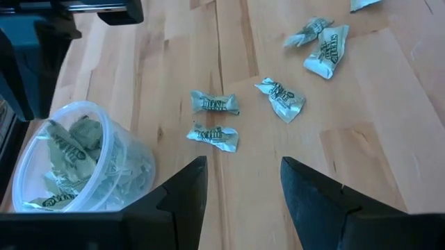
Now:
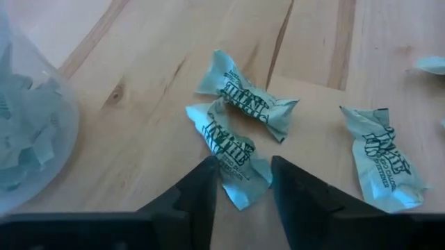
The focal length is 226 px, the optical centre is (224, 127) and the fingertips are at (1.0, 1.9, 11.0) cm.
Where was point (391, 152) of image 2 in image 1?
[281, 92]
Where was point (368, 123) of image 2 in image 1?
[266, 86]
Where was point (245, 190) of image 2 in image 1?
[230, 144]
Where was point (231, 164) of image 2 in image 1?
[217, 140]
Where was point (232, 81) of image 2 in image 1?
[204, 100]
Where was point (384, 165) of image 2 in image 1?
[280, 100]
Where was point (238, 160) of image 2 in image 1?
[218, 136]
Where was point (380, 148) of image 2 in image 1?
[276, 93]
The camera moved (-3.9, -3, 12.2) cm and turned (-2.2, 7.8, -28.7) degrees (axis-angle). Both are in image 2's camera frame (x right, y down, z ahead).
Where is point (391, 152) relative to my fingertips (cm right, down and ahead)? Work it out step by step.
In image 1: (281, 92)
Lens distortion: small
Corrected for the turn = (281, 92) rotated by (2.2, -7.8, 28.7) degrees = (262, 108)
Shift in x = 262 - 391 = -129 px
Pixels from centre = 262 - 224 = 38 px
Depth = (focal length * move right - pixels from centre * move ahead) / shift = (226 * (-3.9) - 38 * 12.2) / (-129) = (-881.4 - 463.6) / (-129) = -1345 / (-129) = 10.4 cm
Right of the camera = (x - centre x) * depth / focal length = (391 - 224) * 10.4 / 226 = 7.7 cm
Down from the camera = (y - centre y) * depth / focal length = (152 - 127) * 10.4 / 226 = 1.2 cm
From the fingertips = (right, down, depth) - fingertips = (7.7, 1.2, 10.4) - (1.0, 1.9, 11.0) = (6.7, -0.7, -0.6) cm
Would closing now pinch that exact spot? no
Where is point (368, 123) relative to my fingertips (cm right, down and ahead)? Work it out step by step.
In image 1: (266, 86)
Lens distortion: small
Corrected for the turn = (266, 86) rotated by (2.2, -7.8, 28.7) degrees = (252, 96)
Shift in x = 252 - 368 = -116 px
Pixels from centre = 252 - 224 = 28 px
Depth = (focal length * move right - pixels from centre * move ahead) / shift = (226 * (-3.9) - 28 * 12.2) / (-116) = (-881.4 - 341.6) / (-116) = -1223 / (-116) = 10.5 cm
Right of the camera = (x - centre x) * depth / focal length = (368 - 224) * 10.5 / 226 = 6.7 cm
Down from the camera = (y - centre y) * depth / focal length = (123 - 127) * 10.5 / 226 = -0.2 cm
From the fingertips = (right, down, depth) - fingertips = (6.7, -0.2, 10.5) - (1.0, 1.9, 11.0) = (5.7, -2.1, -0.5) cm
Would closing now pinch that exact spot? no
